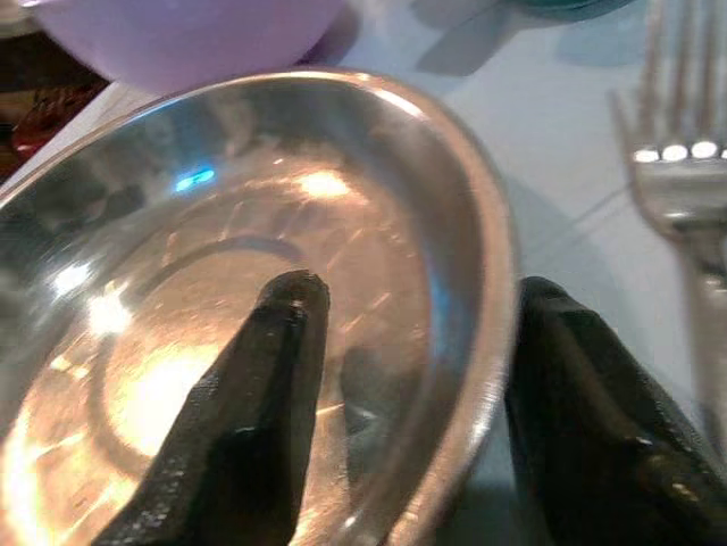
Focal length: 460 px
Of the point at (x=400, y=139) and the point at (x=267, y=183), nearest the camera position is the point at (x=400, y=139).
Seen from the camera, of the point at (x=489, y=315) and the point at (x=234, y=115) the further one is the point at (x=234, y=115).
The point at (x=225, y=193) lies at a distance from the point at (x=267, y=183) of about 1.8 cm.
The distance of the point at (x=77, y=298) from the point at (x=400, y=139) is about 12.9 cm.
